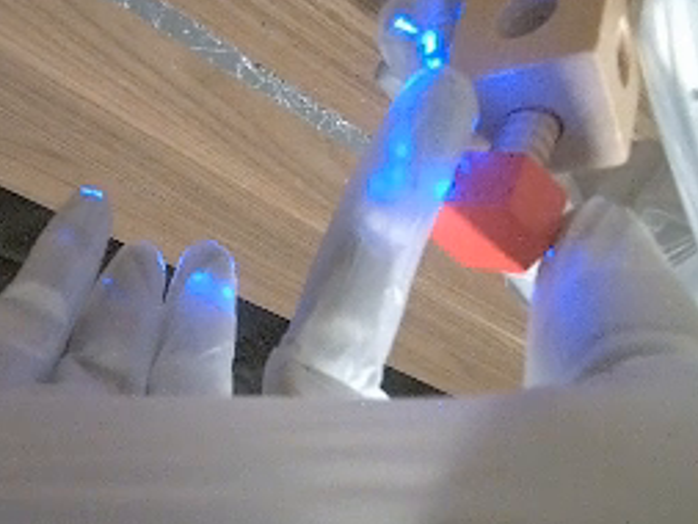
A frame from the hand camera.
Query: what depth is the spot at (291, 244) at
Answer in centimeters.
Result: Its depth is about 49.8 cm.
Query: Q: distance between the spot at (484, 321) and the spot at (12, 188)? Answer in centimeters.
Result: Just about 42.3 cm.
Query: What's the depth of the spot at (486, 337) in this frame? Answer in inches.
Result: I'd estimate 24.4 in.
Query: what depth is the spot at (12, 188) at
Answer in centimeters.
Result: I'd say 47.3 cm.
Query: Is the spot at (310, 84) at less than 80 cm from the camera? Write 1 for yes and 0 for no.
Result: 1
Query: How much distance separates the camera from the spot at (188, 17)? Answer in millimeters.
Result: The camera is 309 mm from the spot at (188, 17).
